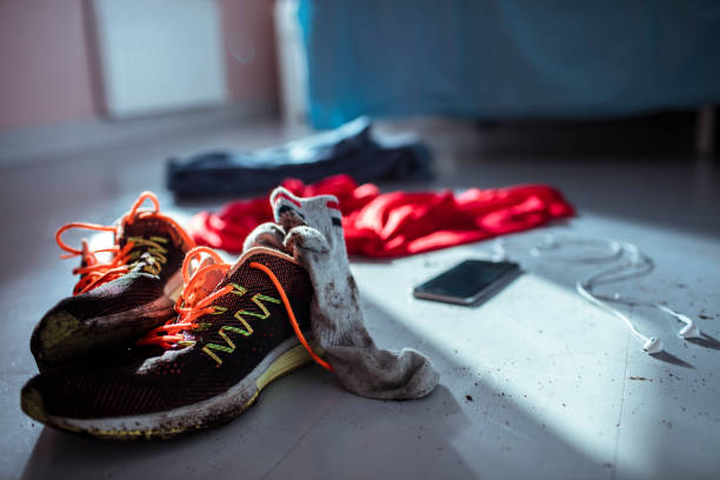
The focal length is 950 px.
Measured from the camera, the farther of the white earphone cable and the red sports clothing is the red sports clothing.
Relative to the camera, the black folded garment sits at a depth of one hundred fifty centimetres.
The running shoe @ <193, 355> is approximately twelve centimetres in width.
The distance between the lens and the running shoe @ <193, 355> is seventy-two centimetres.
